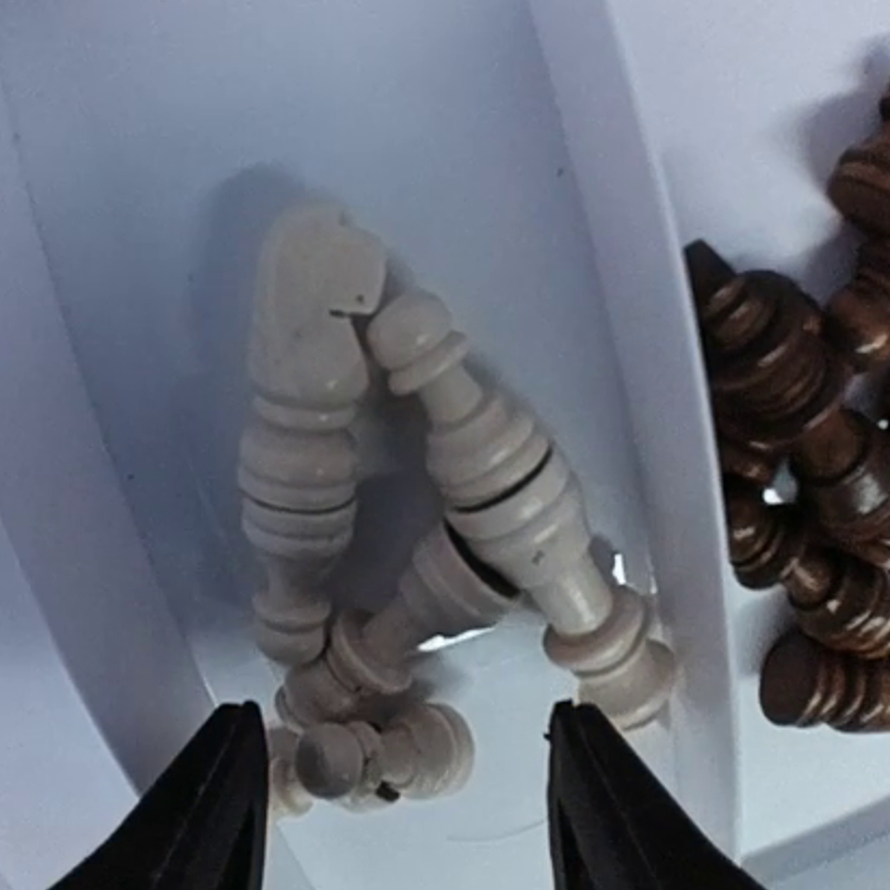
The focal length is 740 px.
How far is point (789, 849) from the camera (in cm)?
12.7
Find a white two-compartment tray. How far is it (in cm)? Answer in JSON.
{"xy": [29, 92], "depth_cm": 9.6}
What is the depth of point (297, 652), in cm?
10.3
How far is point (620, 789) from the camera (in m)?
0.069
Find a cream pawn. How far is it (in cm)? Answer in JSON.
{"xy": [509, 488], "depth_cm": 9.3}
